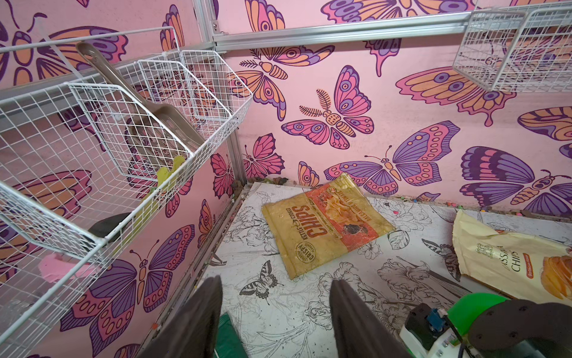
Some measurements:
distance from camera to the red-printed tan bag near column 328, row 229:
20.0 inches.
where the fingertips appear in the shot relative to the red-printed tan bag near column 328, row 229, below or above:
Below.
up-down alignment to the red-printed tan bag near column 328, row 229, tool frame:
10.0 inches down.
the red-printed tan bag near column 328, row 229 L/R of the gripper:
Right.
